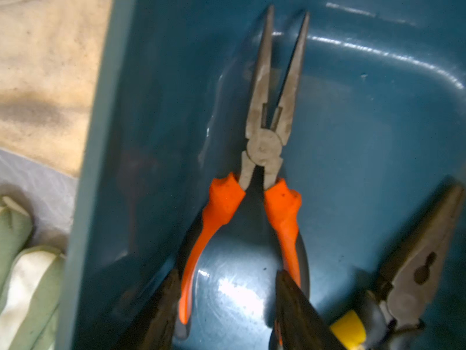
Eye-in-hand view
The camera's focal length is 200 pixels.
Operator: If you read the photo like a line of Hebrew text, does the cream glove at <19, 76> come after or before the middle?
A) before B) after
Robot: B) after
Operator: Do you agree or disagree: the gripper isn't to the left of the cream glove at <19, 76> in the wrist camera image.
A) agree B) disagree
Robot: A) agree
